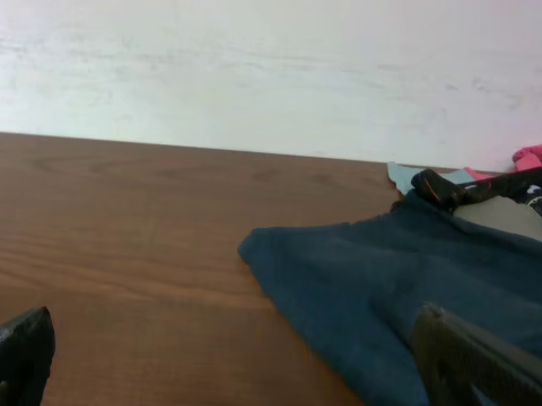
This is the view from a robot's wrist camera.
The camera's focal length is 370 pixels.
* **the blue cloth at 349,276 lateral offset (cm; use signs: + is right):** +10.6
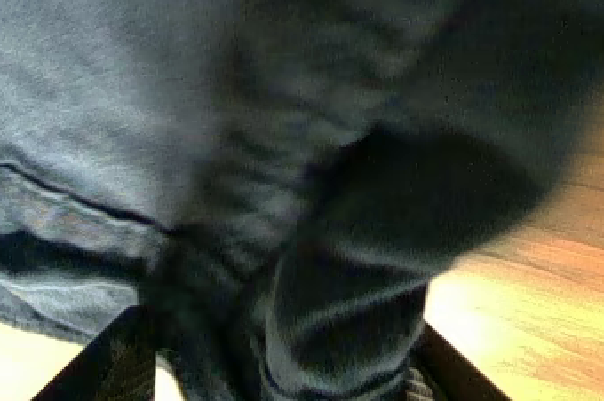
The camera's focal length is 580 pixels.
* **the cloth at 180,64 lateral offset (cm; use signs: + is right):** -1.2
